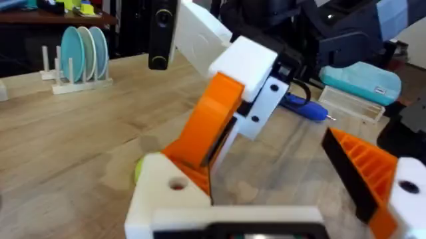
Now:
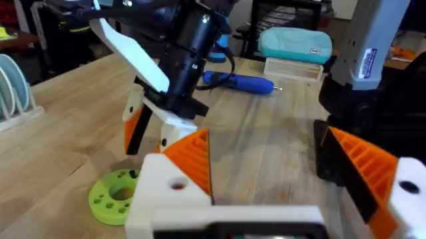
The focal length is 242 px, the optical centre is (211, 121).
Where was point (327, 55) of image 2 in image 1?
[392, 98]
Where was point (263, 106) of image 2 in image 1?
[311, 131]
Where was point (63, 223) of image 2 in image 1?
[109, 182]
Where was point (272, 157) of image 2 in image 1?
[312, 183]
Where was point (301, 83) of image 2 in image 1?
[356, 119]
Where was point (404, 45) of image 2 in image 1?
out of view
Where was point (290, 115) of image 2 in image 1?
hidden
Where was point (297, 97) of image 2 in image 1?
[350, 132]
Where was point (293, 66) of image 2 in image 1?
[352, 100]
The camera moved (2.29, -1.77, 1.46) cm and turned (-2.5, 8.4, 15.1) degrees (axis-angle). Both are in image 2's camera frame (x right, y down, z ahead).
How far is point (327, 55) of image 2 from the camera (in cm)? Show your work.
Match in image 1: (392, 98)
Lens distortion: small
With the camera's turn undone = (392, 98) rotated by (2.5, -8.4, -15.1) degrees = (331, 52)
Disparity in x = 331 - 327 = 4 px, too small to triangulate
Depth ≈ 77.4 cm
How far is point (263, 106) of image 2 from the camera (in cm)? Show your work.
Match in image 1: (311, 131)
Lens distortion: small
With the camera's turn undone = (311, 131) rotated by (2.5, -8.4, -15.1) degrees = (270, 100)
Disparity in x = 270 - 263 = 7 px, too small to triangulate
Depth ≈ 63.5 cm
